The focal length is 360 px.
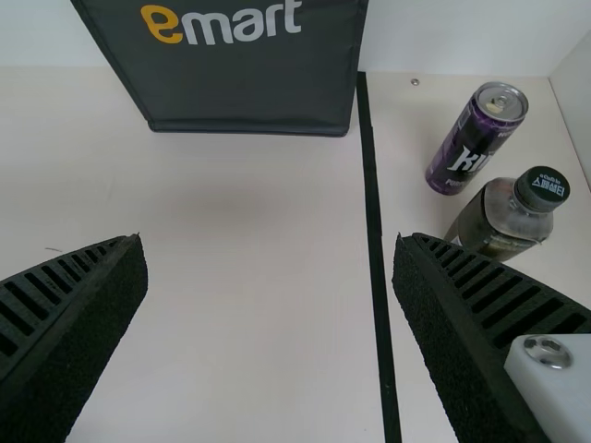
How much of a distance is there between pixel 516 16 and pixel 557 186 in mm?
332

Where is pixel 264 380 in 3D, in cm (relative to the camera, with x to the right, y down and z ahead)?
(-3.5, 17.5, 39.6)

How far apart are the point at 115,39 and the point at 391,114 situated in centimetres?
38.2

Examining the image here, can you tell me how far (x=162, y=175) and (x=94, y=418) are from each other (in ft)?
0.987

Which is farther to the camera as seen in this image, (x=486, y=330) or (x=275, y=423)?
(x=275, y=423)

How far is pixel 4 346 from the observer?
69 millimetres

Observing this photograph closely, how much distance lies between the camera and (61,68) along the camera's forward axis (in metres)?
0.590

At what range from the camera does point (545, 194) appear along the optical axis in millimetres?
313

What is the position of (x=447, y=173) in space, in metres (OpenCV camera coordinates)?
(0.192, -0.061, 0.459)

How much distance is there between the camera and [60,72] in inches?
23.06

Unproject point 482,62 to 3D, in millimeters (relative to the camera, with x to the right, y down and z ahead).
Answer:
(299, -255, 576)

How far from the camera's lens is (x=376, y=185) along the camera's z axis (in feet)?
1.653

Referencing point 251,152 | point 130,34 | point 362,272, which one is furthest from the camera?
point 251,152

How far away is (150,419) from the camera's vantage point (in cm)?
37.8

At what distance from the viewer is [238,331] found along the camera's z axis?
41.8 cm

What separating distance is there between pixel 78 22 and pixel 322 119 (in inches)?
15.13

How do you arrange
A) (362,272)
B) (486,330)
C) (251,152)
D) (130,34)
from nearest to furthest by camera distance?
(486,330)
(130,34)
(362,272)
(251,152)

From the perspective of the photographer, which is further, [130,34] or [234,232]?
[234,232]

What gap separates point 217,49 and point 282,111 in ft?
0.436

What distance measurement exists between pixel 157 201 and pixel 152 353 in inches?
7.70

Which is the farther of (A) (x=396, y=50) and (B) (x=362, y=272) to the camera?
(A) (x=396, y=50)

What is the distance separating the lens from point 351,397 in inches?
15.40

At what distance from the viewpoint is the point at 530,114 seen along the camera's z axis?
564 mm
